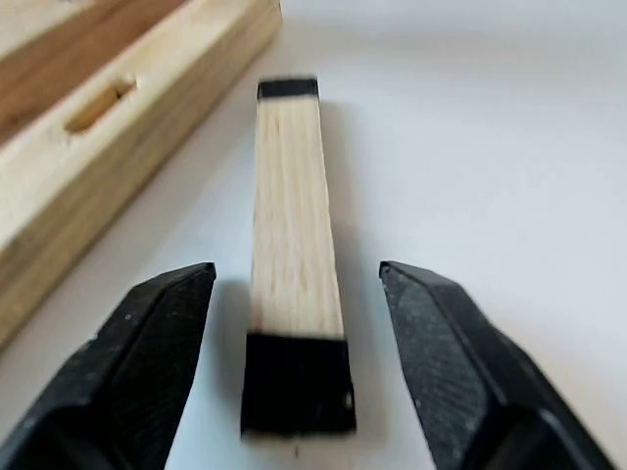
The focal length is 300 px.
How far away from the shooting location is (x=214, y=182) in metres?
0.12

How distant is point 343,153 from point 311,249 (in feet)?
0.19

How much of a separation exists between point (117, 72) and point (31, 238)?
0.250 ft

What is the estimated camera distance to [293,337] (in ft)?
0.26

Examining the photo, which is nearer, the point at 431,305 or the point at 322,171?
the point at 431,305

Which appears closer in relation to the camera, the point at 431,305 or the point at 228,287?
the point at 431,305

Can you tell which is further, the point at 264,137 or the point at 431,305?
the point at 264,137

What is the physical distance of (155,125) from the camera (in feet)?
0.38

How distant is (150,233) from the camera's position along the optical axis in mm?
113

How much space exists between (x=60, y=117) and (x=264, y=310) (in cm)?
10.5

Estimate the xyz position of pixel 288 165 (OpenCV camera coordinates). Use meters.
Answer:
(-0.007, -0.031, 0.108)

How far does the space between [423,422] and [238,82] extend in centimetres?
16.4

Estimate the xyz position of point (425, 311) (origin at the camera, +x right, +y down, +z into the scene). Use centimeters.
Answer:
(2.9, 1.4, 7.1)

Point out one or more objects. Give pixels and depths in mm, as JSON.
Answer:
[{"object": "loose crossbar", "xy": [289, 196], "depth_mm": 102}]

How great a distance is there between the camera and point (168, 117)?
122mm

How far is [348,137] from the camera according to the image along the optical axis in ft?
0.43

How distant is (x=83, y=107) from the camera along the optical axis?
0.11 meters

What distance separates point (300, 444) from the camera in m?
0.08
